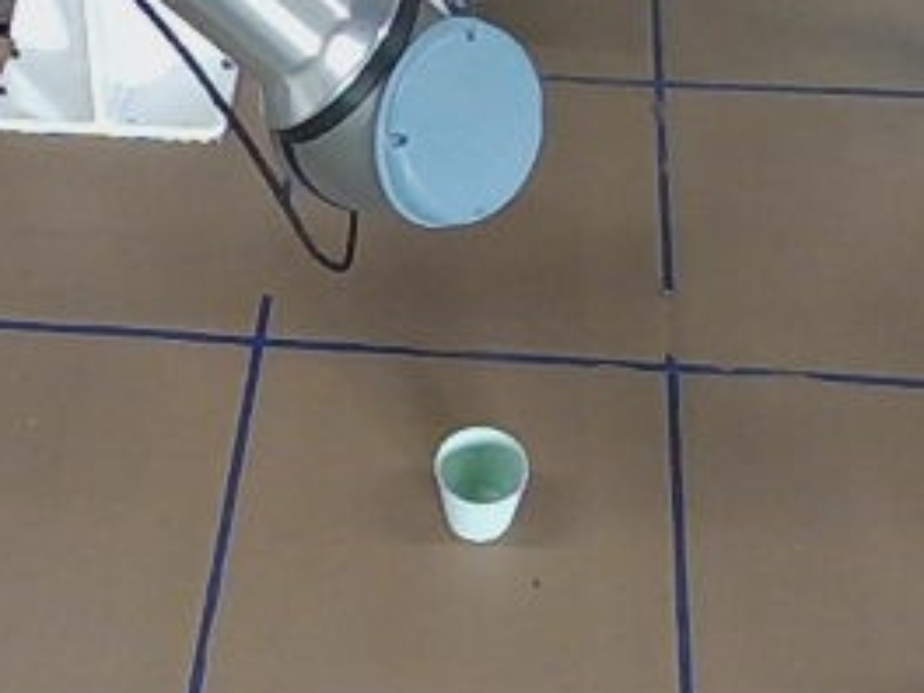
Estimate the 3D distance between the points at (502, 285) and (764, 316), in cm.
26.0
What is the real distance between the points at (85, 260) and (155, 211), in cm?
9.1
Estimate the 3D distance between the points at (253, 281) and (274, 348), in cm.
8.7
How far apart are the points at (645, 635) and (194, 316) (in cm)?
53.0
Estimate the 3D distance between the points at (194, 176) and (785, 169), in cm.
63.4
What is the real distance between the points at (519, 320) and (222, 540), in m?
0.364
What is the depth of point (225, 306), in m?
1.274
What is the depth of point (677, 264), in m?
1.310
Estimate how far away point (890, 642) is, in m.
1.075
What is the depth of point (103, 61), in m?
1.369
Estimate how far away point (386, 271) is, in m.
1.303
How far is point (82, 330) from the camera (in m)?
1.260
